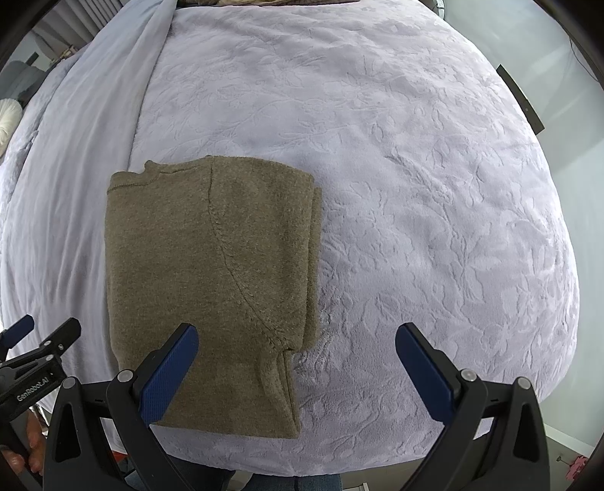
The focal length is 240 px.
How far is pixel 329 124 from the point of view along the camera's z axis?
0.531 ft

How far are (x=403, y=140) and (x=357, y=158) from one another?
0.157ft

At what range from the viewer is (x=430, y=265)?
13.9 cm

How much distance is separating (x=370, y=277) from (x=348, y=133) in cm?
10.6

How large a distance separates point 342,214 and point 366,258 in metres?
0.032

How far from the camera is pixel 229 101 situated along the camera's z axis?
17.0cm

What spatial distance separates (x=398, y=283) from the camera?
0.140 meters

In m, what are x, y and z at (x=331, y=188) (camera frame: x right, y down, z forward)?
(0.020, -0.038, 0.153)

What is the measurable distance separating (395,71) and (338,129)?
12.0 cm

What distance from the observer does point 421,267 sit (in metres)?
0.140

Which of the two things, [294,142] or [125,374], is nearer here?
[125,374]

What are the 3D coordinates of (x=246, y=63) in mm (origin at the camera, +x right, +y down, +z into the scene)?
(-54, -184, 179)

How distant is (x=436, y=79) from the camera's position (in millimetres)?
183

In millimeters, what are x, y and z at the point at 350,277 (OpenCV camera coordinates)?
(30, 20, 142)

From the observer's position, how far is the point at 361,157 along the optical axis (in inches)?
6.20

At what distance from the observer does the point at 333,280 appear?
0.465 feet

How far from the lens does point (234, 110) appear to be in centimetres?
16.7

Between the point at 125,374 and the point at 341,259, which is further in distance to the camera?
the point at 341,259

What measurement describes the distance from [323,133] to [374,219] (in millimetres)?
74

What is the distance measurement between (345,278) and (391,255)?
0.110ft
